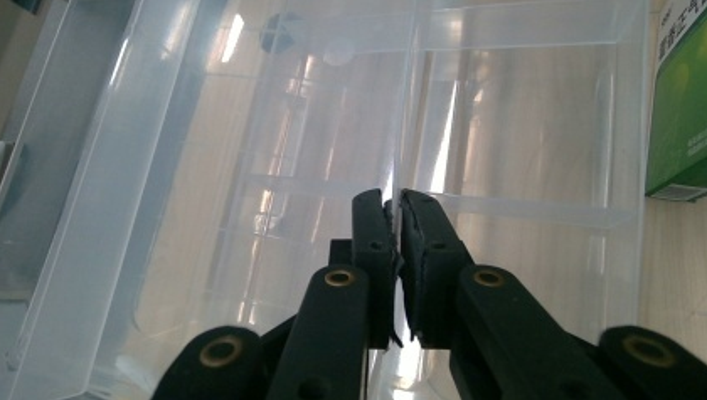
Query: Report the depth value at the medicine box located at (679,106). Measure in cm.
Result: 21.4 centimeters.
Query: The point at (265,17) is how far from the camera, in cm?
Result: 39.5 centimeters.
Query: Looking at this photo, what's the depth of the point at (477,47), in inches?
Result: 12.0 inches.
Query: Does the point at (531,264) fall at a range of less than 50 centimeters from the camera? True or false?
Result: True.
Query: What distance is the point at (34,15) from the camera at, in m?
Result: 1.032 meters.
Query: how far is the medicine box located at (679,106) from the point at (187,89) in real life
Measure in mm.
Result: 432 millimeters.
